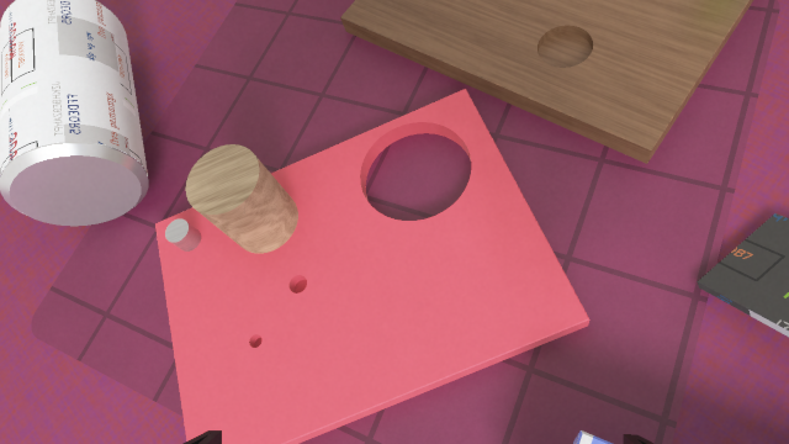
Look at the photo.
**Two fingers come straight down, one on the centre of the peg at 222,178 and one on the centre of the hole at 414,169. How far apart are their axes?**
about 3.1 inches

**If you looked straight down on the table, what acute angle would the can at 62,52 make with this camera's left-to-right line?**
about 70°

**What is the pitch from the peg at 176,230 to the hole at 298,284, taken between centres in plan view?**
about 2.6 inches

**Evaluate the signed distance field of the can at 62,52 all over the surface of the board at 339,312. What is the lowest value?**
about 0.8 inches

